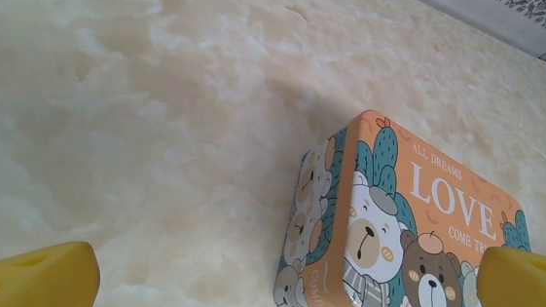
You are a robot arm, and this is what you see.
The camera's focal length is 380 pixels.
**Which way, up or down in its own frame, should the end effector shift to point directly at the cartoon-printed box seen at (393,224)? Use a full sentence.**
For pointing at the cartoon-printed box seen at (393,224), the required vertical shift in the gripper frame is down.

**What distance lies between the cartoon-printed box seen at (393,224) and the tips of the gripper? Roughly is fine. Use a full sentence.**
Distance from the claw tips to the cartoon-printed box is estimated at 0.15 m.

